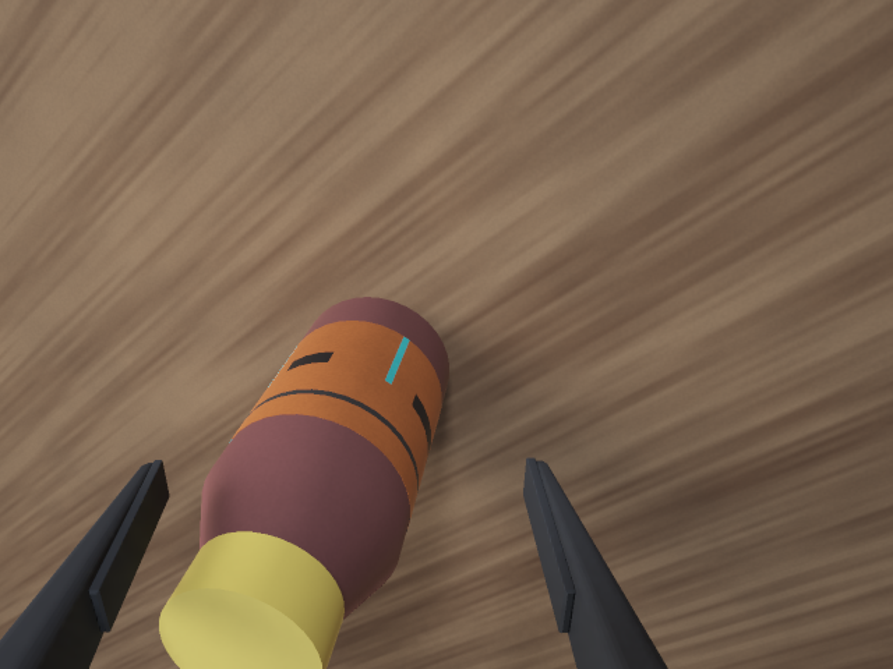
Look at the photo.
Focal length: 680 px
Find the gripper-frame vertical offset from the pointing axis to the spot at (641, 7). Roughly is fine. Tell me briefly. Move 8 cm up.
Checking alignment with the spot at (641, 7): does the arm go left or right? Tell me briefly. Pretty sure it's right.
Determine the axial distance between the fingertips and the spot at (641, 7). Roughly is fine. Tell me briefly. Approximately 6 cm.
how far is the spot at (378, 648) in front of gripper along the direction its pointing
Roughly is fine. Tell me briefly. 8 cm ahead.
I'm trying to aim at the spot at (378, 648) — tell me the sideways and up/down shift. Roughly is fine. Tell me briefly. Jog 1 cm to the right and 14 cm down.
